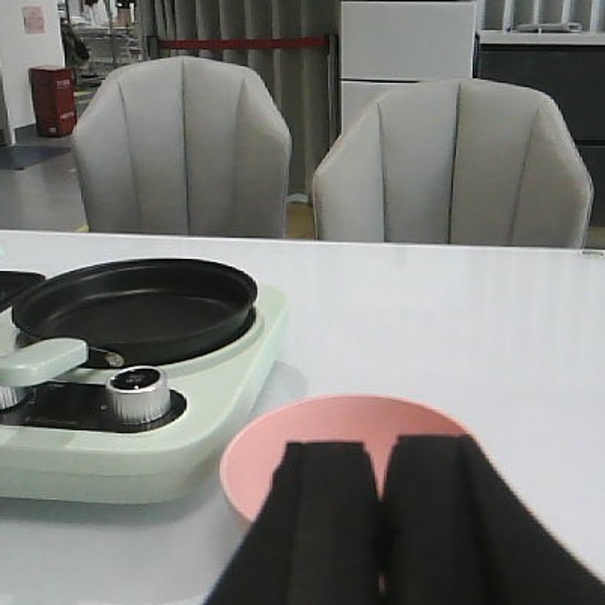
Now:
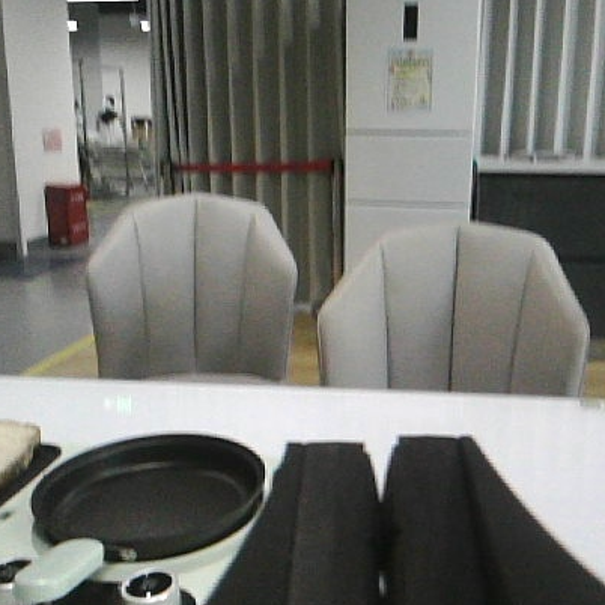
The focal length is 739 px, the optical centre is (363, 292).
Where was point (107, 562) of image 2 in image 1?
[92, 365]
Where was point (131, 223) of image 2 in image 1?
[116, 87]
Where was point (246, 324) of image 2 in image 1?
[239, 196]
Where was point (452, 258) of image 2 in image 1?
[452, 117]
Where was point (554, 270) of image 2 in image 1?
[559, 127]
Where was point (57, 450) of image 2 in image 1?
[42, 277]
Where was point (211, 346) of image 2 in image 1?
[205, 219]
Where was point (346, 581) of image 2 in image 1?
on the gripper
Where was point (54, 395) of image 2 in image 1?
[40, 243]
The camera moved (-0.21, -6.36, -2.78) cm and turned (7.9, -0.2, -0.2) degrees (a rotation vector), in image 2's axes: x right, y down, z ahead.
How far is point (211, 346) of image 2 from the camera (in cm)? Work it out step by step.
In image 1: (205, 219)
Lens distortion: small
Without the rotation = (205, 219) rotated by (-7.9, 0.2, 0.2) degrees = (208, 321)
Parallax in y = 321 - 346 = -25 px
Pixels from centre = 321 - 292 = 29 px
Depth = (focal length × move down - pixels from centre × move ahead) / parallax = (739 × (-6.36) - 29 × (-2.78)) / (-25) = (-4700.04 - (-80.62)) / (-25) = -4619.42 / (-25) = 184.8 cm
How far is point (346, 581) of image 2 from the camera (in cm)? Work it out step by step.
In image 1: it moves with the camera, so can't triangulate
Depth ≈ 8.2 cm
